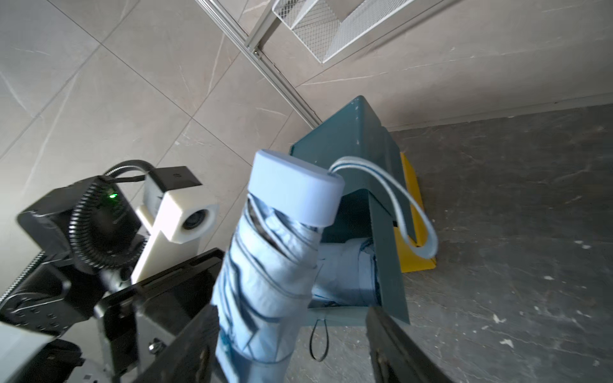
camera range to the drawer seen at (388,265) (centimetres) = 22.9
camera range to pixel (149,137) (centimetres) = 61.4
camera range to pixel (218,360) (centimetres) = 11.3
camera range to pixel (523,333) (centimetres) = 25.6
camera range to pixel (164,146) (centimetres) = 63.5
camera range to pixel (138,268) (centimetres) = 15.1
